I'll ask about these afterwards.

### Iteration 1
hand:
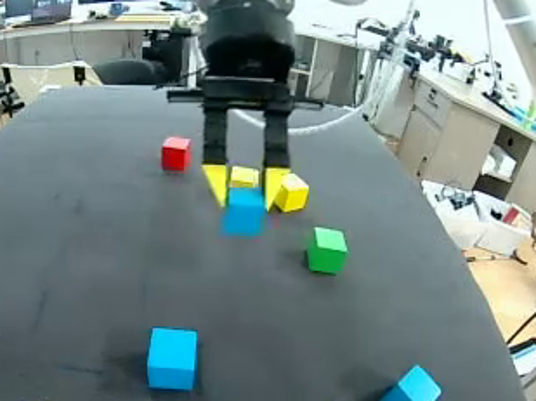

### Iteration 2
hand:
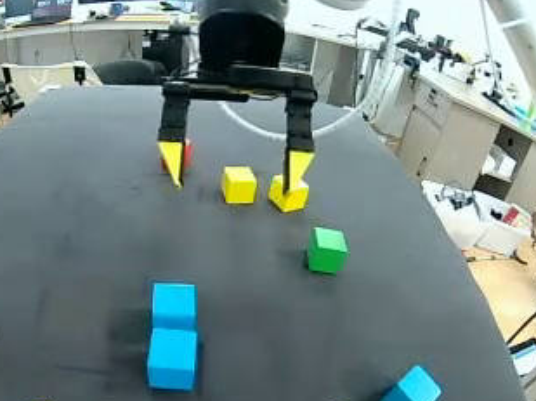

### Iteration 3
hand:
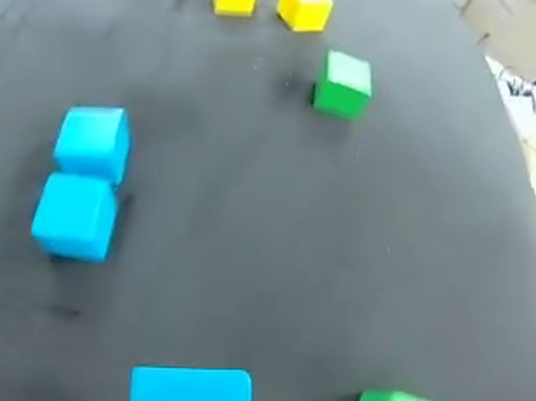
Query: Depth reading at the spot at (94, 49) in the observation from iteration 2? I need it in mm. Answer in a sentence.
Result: The scene depth at the spot at (94, 49) in the observation from iteration 2 is 2688 millimeters.
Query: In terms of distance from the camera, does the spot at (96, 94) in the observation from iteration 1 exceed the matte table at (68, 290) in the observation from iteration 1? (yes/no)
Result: Yes.

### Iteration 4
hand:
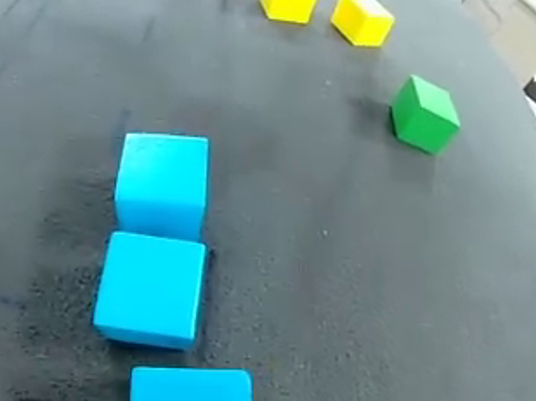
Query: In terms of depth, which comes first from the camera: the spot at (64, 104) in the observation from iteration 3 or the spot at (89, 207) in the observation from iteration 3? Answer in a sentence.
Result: Between the spot at (89, 207) in the observation from iteration 3 and the spot at (64, 104) in the observation from iteration 3, the nearer to the camera turns out to be the spot at (89, 207) in the observation from iteration 3.
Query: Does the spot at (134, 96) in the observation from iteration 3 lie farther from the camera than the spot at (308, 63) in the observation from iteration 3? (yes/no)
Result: No.
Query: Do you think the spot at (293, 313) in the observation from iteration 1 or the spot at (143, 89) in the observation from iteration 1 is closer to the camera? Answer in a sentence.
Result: The nearer to the camera, of the spot at (293, 313) in the observation from iteration 1 and the spot at (143, 89) in the observation from iteration 1, is the spot at (293, 313) in the observation from iteration 1.
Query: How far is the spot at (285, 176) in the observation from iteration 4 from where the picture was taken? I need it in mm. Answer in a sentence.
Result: The spot at (285, 176) in the observation from iteration 4 lies at roughly 172 millimeters from the camera.
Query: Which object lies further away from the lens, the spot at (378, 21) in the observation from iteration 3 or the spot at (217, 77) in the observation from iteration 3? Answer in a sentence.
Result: Looking at the spot at (378, 21) in the observation from iteration 3 and the spot at (217, 77) in the observation from iteration 3, the one further back is the spot at (378, 21) in the observation from iteration 3.
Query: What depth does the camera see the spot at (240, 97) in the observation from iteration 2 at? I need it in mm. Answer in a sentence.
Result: Along the camera's viewing axis, the spot at (240, 97) in the observation from iteration 2 is 327 millimeters out.
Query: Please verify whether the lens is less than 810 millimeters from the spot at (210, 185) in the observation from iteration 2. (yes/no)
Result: Yes.
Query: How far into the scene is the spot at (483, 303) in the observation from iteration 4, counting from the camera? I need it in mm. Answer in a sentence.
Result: From where the picture was taken, the spot at (483, 303) in the observation from iteration 4 is about 172 millimeters away.
